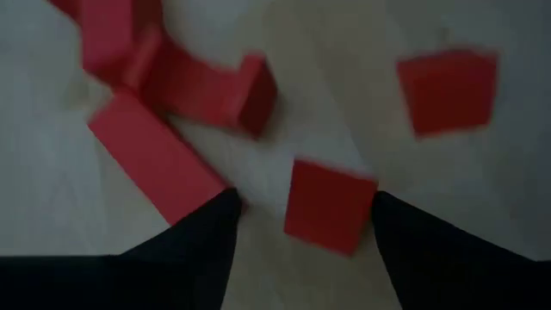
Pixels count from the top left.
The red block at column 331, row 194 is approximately 0.029 meters in width.
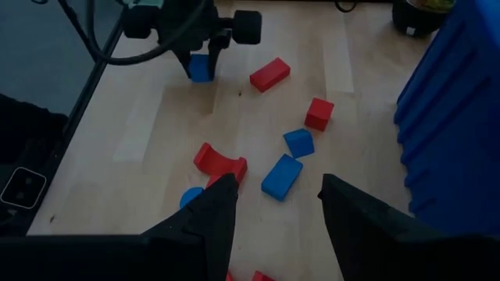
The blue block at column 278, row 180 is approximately 0.031 meters in width.
